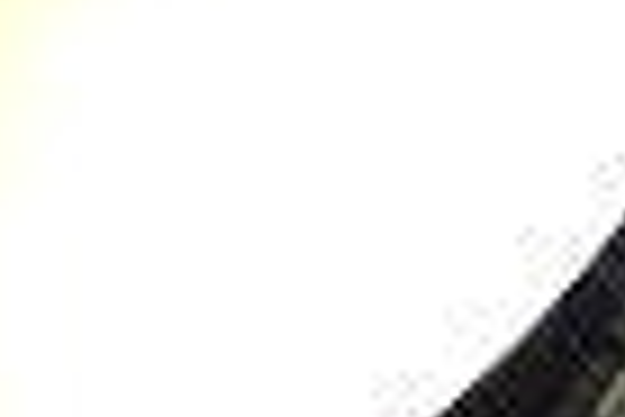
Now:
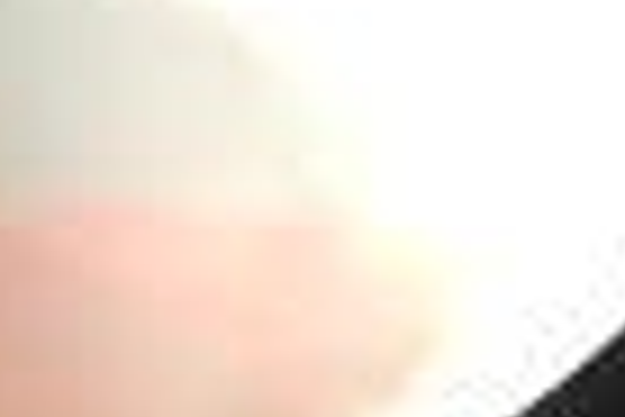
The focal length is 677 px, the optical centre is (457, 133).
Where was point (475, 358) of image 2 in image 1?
out of view
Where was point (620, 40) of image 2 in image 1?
[555, 17]
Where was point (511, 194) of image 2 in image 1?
[402, 196]
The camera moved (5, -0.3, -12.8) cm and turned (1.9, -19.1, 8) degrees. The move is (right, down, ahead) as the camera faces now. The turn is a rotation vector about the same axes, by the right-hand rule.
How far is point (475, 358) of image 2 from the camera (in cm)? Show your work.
In image 1: out of view, so can't triangulate
Depth ≈ 45.3 cm
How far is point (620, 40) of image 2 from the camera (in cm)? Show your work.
In image 1: (555, 17)
Lens distortion: small
Without the rotation = (555, 17) rotated by (-1.9, 19.1, -8) degrees = (786, -2)
Disparity in x = 786 - 620 = 166 px
Pixels from centre = 786 - 457 = 329 px
Depth = (focal length * move right - pixels from centre * move ahead) / disparity = (677 * 5 - 329 * (-12.8)) / 166 = (3385 - (-4211.2)) / 166 = 7596.2 / 166 = 45.8 cm
